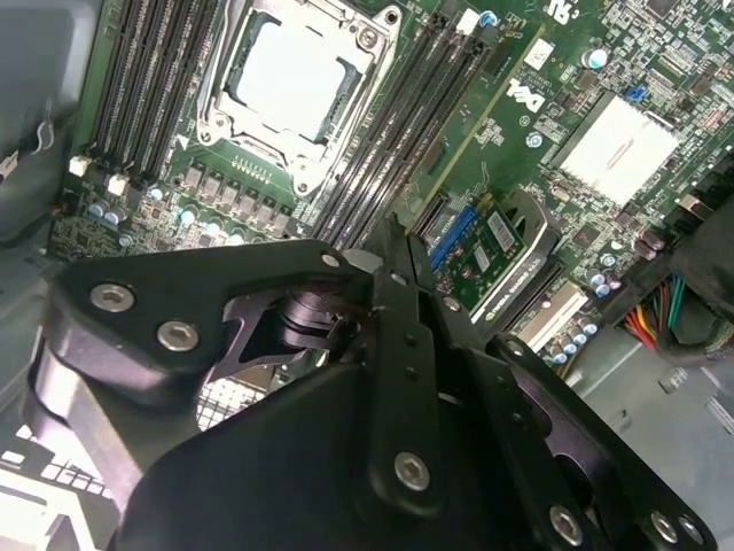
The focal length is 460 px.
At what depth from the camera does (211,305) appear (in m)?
0.082

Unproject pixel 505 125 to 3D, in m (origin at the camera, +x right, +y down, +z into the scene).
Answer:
(0.071, -0.074, 0.230)

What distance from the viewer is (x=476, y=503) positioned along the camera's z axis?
72 millimetres

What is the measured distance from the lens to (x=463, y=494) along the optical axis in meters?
0.073

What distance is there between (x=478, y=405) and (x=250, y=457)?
0.047 m

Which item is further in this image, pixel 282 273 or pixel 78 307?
pixel 282 273

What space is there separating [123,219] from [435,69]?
0.190 metres

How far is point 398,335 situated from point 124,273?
0.054 meters

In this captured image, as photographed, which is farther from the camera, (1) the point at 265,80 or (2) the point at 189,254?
(1) the point at 265,80

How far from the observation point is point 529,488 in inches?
2.75

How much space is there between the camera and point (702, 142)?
0.761 ft

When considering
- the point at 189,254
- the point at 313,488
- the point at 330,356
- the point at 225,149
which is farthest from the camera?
the point at 225,149

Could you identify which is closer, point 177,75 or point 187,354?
point 187,354

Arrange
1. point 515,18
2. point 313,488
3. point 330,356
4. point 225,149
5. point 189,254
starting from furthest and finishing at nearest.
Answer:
point 225,149
point 515,18
point 330,356
point 189,254
point 313,488

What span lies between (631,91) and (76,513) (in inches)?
11.89

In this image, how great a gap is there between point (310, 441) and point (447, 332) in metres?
0.057

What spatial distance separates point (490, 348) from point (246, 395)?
18.8cm

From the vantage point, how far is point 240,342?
100 millimetres

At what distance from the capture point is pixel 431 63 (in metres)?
0.214

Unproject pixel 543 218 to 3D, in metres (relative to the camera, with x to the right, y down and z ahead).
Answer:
(0.075, -0.022, 0.190)

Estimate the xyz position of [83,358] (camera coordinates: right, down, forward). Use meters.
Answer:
(-0.043, 0.013, 0.069)

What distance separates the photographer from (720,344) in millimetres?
208

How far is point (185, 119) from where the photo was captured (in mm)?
233
